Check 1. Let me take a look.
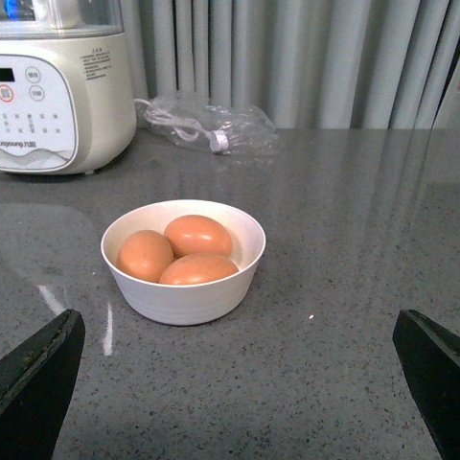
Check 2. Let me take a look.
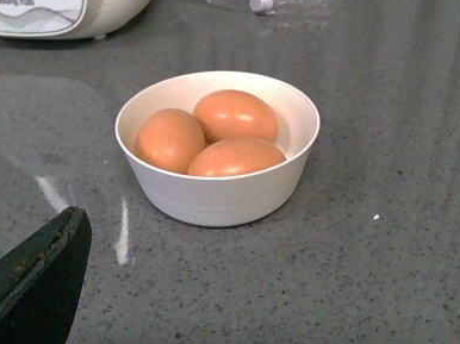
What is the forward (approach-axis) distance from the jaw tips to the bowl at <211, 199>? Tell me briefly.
10.8 centimetres forward.
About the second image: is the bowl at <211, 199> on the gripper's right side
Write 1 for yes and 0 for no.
0
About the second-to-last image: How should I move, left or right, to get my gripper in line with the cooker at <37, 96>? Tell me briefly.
Left, that's it.
